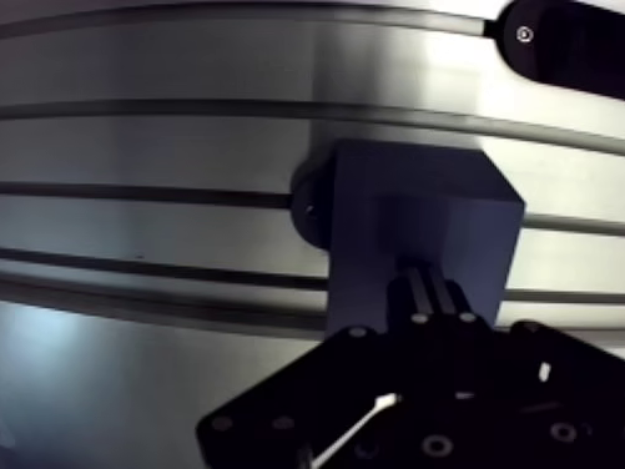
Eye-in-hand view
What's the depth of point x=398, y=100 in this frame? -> 22.5 centimeters
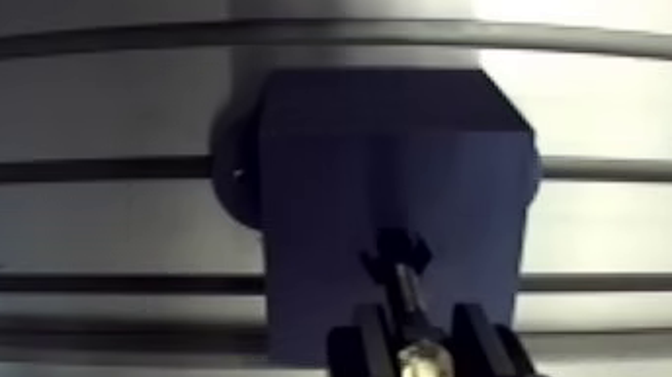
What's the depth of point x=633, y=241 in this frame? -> 29.0 centimeters
